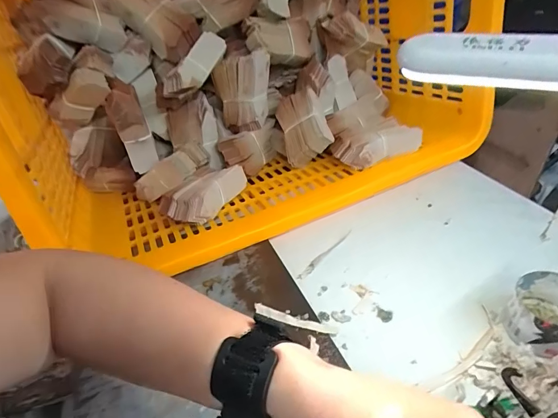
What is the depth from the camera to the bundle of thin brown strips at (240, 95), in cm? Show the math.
Opposite edges: (240, 55), (240, 132)
Actual span across the view ≈ 11.9 cm
Apparent span = 132 - 55 = 77 px
Focal length ≈ 380 px
Distance = focal length * actual span / apparent span = 380 * 11.9 / 77 = 58.7 cm
